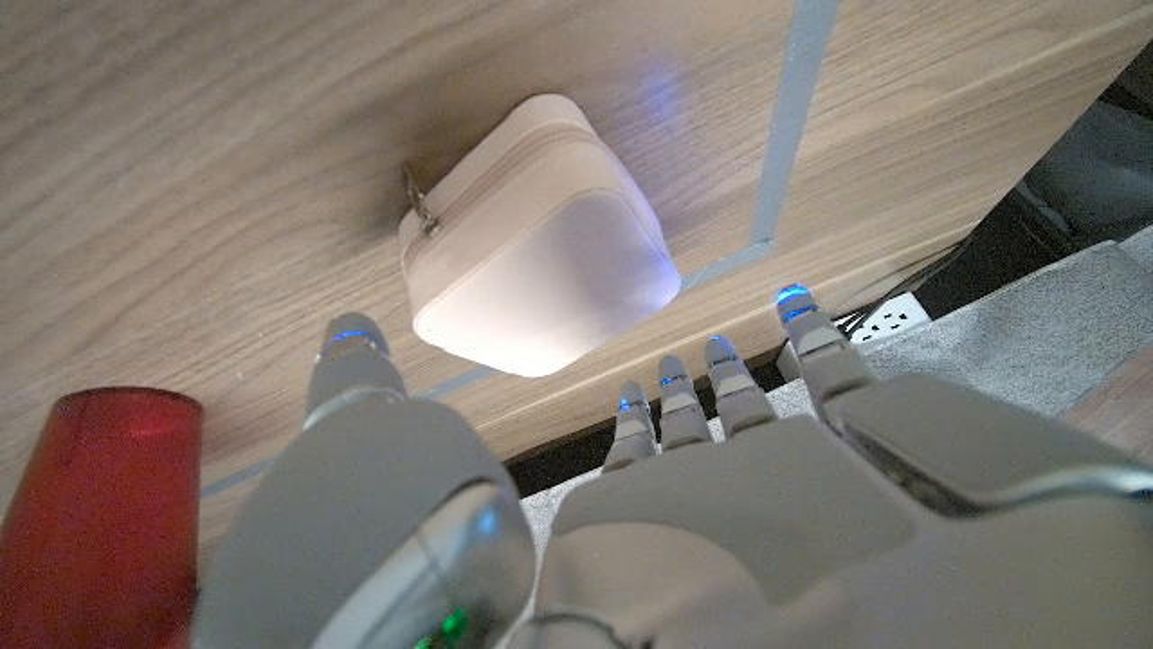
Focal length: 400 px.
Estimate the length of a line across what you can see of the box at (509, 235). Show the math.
Actual span ≈ 9.7 cm
Endpoints: (458, 165), (591, 348)
Span in the image = √((591 − 458)² + (348 − 165)²) = 226 px
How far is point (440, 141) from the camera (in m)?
0.150
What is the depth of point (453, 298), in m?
0.145
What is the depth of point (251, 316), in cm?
19.2
